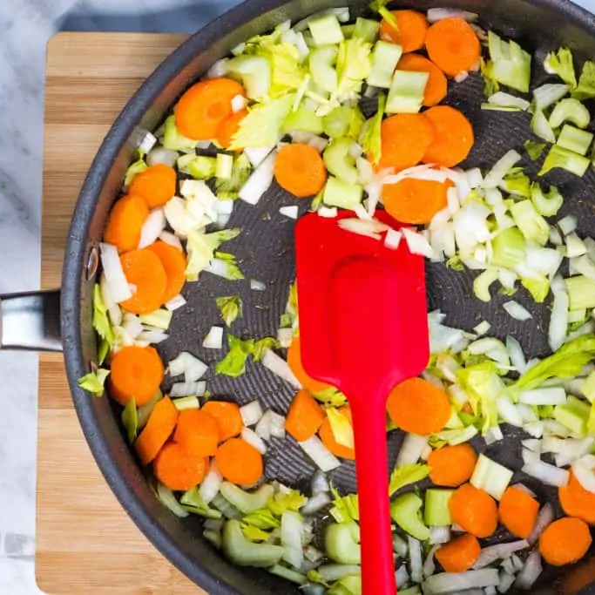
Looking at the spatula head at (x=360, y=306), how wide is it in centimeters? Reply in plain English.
From the image, the width of the spatula head at (x=360, y=306) is estimated at 5 centimeters.
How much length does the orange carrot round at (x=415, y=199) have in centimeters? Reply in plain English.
The longest measurement of the orange carrot round at (x=415, y=199) is around 3 centimeters.
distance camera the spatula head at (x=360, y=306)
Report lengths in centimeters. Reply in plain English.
The distance from the camera to the spatula head at (x=360, y=306) is 58 centimeters.
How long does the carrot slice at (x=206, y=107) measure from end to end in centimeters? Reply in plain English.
Judging from the image, the carrot slice at (x=206, y=107) is about 3 centimeters long.
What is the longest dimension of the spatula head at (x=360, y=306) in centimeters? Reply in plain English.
Physically, the spatula head at (x=360, y=306) is about 8 centimeters in length.
